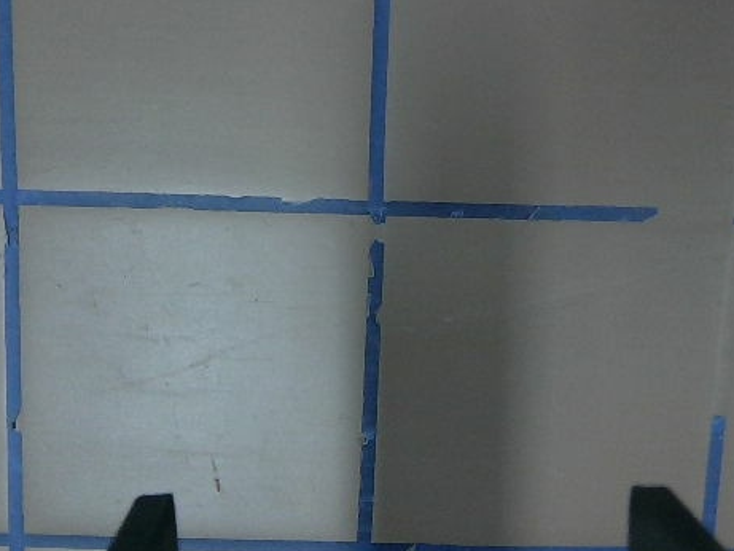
How far from the camera would you say the spot at pixel (x=508, y=360) is?
(A) 0.240 metres (B) 0.510 metres (C) 0.350 metres (D) 0.745 metres
=> B
How far from the camera would you say the spot at pixel (x=292, y=228) is?
(A) 0.487 metres (B) 0.750 metres (C) 1.153 metres
=> A
How far from the camera would you say the spot at pixel (x=78, y=182) is?
(A) 0.838 metres (B) 0.476 metres
=> B
How far from the camera would you say the spot at pixel (x=325, y=255) is?
(A) 0.173 metres (B) 0.347 metres (C) 0.492 metres (D) 0.245 metres
=> C
